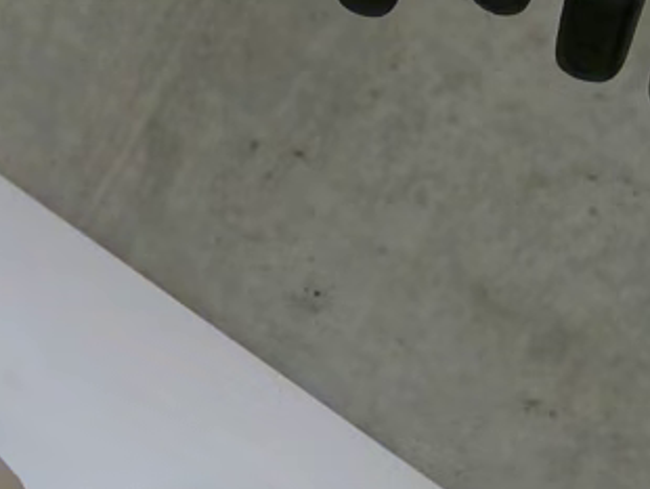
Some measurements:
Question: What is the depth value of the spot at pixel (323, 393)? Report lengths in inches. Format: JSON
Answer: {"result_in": 28.2}

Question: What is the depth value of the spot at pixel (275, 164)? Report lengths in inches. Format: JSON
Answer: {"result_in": 27.5}

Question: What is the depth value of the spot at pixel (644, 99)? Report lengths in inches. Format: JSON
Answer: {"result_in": 24.7}

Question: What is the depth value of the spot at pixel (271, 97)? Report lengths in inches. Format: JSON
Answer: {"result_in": 27.2}

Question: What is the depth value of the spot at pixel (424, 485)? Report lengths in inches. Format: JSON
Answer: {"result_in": 26.9}

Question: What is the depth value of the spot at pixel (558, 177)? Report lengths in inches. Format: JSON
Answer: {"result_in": 25.5}

